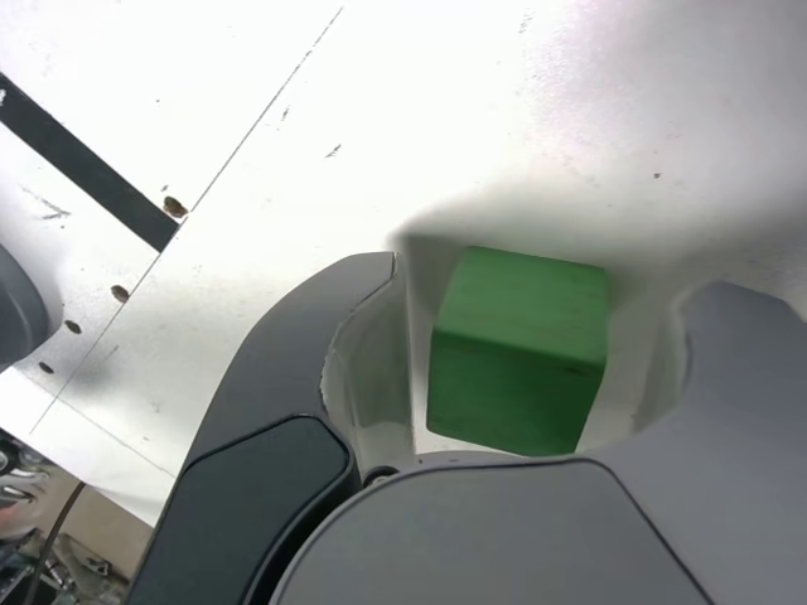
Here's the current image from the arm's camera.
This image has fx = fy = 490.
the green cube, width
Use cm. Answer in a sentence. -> I'd say 3.8 centimetres.
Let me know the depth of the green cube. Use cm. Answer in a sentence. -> The depth is 11.0 centimetres.
